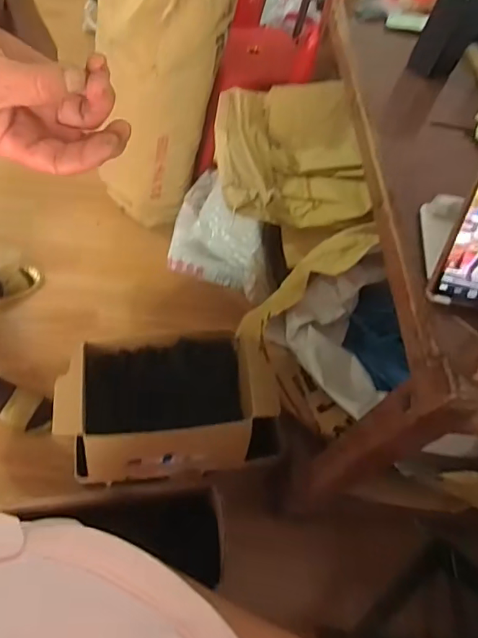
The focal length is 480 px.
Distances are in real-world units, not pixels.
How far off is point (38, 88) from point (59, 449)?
37.81 inches

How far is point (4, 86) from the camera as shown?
0.777 feet

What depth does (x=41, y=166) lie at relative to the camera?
272 millimetres

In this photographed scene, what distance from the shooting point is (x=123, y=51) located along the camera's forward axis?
0.915 meters

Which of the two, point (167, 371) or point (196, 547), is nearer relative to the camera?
point (167, 371)

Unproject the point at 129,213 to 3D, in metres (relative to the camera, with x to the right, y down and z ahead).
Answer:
(-0.346, -0.338, 1.416)

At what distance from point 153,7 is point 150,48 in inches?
3.96

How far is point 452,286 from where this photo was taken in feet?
1.696

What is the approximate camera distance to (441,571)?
1.005 m

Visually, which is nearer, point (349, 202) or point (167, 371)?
point (167, 371)

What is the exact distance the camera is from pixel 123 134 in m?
0.276

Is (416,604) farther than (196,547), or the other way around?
(416,604)

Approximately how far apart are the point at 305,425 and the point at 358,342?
187 mm

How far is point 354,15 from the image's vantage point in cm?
81.1

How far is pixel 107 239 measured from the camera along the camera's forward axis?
141.1 cm

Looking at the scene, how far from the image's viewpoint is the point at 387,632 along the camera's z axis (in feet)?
3.397

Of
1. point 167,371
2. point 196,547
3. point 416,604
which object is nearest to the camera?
point 167,371

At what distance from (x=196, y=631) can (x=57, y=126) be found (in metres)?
0.277

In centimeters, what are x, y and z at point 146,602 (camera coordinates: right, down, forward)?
(-4.0, 10.9, 21.2)

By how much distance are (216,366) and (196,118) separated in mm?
739

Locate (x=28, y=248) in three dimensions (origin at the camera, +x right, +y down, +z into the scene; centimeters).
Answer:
(-62.1, -21.6, 131.3)

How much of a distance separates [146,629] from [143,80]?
1050mm

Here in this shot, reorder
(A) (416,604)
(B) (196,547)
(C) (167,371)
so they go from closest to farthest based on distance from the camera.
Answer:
(C) (167,371) → (B) (196,547) → (A) (416,604)
